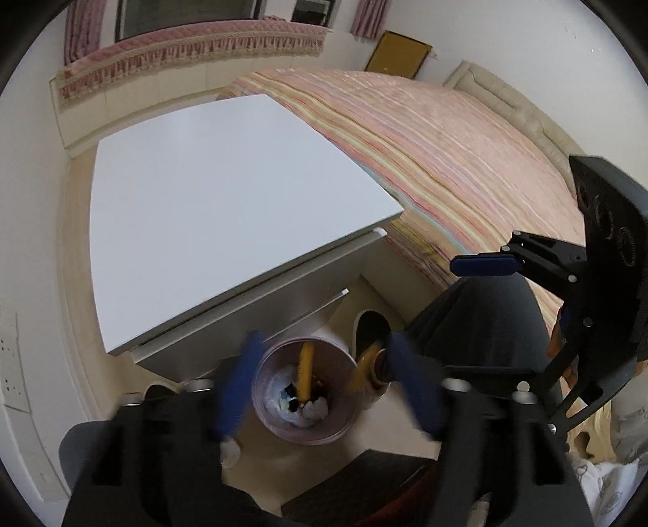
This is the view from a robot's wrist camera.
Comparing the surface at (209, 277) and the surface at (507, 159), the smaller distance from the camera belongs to the surface at (209, 277).
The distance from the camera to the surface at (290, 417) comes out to 533 mm.
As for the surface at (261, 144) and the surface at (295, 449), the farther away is the surface at (295, 449).
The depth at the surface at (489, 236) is 464 mm.
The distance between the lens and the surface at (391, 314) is 733 mm.
